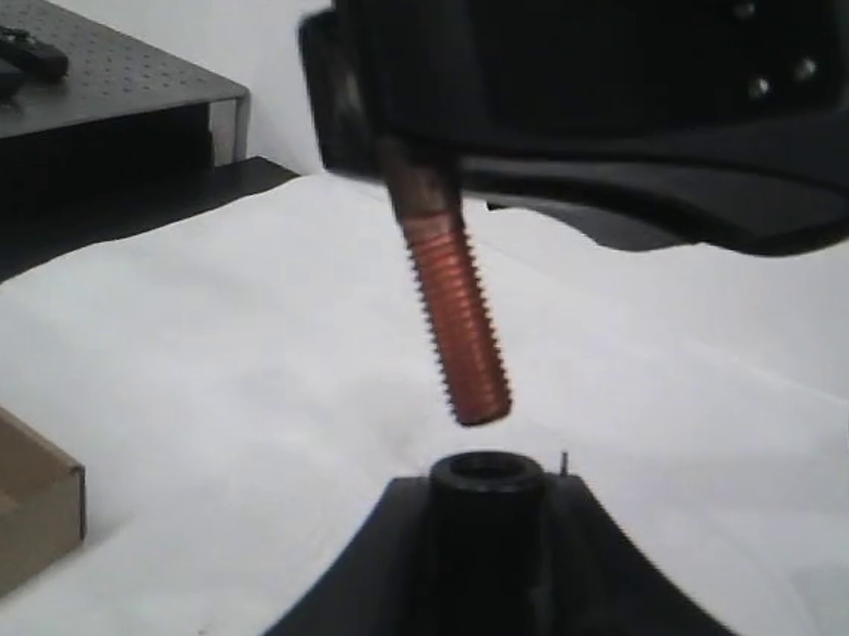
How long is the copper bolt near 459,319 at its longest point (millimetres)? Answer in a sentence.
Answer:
The longest measurement of the copper bolt near 459,319 is around 40 mm.
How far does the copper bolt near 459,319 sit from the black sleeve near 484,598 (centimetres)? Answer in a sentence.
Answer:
distance from the black sleeve near 484,598 to the copper bolt near 459,319 is roughly 4.0 cm
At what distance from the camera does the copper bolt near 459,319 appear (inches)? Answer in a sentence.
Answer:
The copper bolt near 459,319 has a depth from the camera of 4.2 in.
